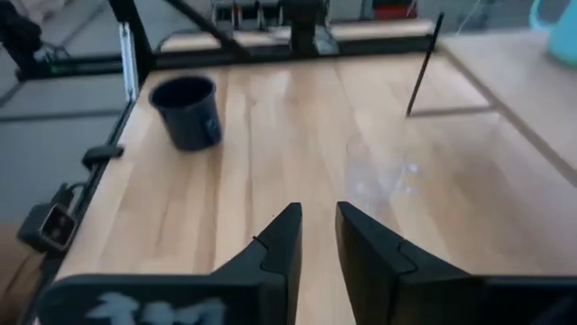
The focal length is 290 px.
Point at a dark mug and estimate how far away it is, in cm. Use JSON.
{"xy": [181, 98], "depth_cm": 48.1}
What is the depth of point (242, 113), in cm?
54.4
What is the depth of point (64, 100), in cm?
202.4
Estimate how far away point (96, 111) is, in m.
1.896
